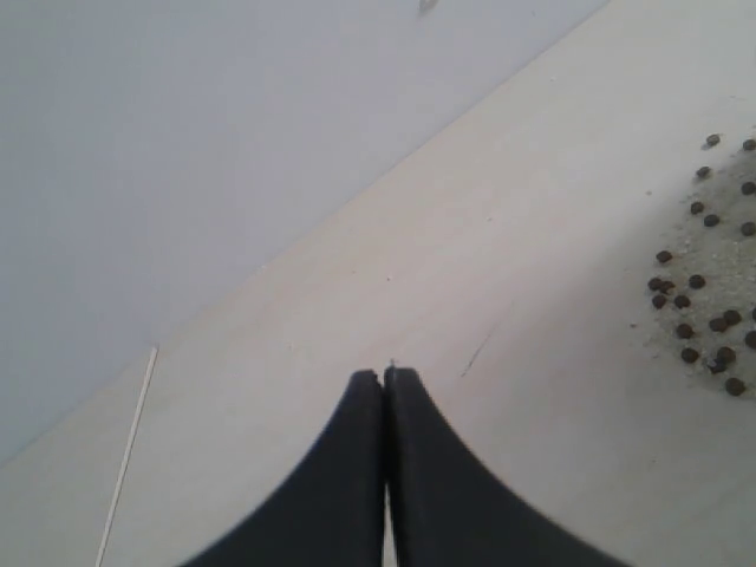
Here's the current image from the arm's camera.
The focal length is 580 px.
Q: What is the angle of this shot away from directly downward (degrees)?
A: 60
